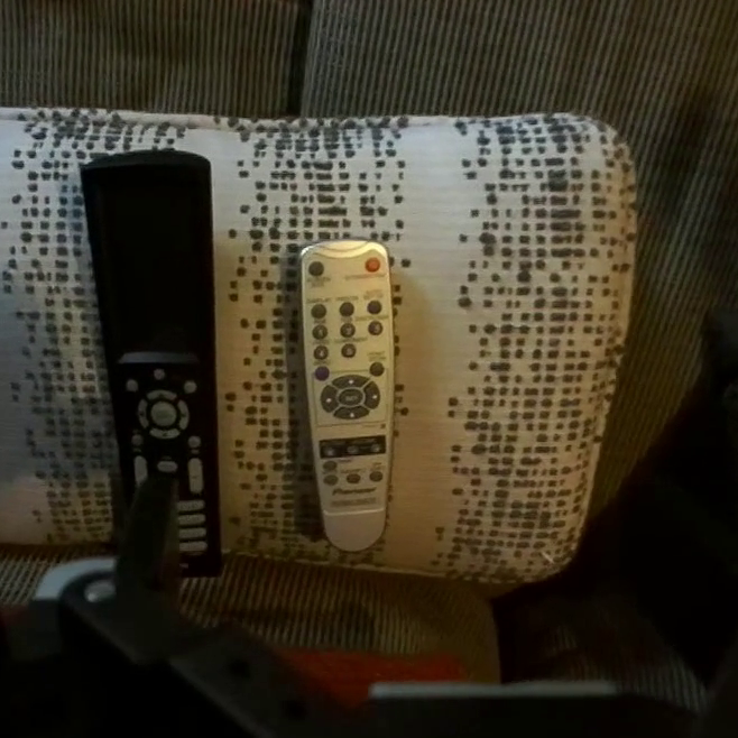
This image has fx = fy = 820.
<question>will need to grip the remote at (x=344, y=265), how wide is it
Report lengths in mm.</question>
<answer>Looks like 44 mm.</answer>
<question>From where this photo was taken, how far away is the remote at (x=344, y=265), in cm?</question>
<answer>Approximately 40.5 cm.</answer>
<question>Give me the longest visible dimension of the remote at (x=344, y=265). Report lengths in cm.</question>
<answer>around 16.4 cm</answer>
